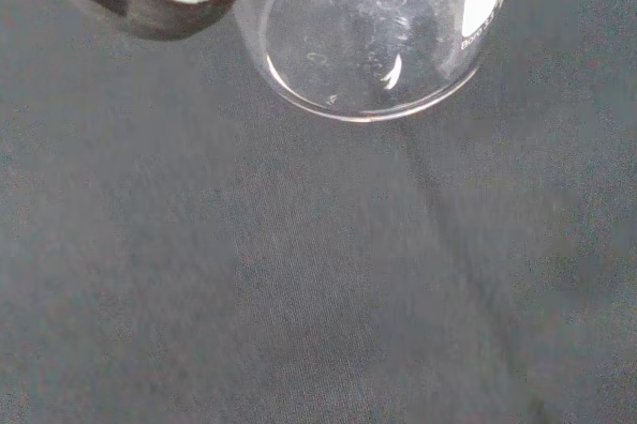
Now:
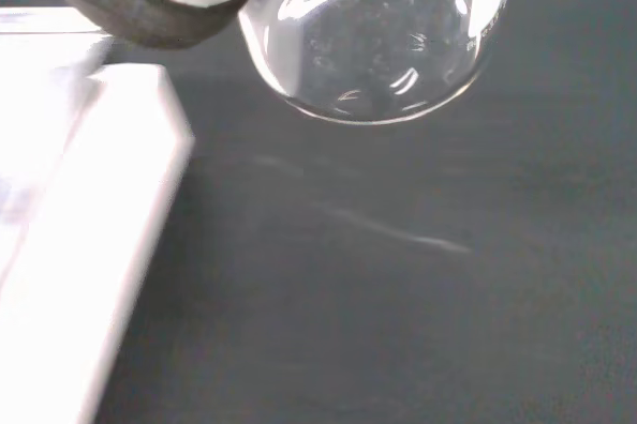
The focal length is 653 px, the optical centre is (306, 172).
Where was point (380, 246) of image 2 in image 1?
out of view
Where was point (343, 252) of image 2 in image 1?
out of view
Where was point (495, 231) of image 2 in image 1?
out of view
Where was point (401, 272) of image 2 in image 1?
out of view
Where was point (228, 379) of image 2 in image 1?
out of view
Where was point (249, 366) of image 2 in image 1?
out of view
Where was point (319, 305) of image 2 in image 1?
out of view
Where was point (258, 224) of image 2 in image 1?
out of view
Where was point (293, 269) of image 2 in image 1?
out of view
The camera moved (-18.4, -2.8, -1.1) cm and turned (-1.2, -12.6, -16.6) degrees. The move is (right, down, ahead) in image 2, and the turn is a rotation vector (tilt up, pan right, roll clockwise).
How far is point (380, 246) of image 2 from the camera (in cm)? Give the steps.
Match in image 1: out of view, so can't triangulate
Depth ≈ 27.9 cm
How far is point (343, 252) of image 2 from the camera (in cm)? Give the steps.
Match in image 1: out of view, so can't triangulate
Depth ≈ 27.9 cm
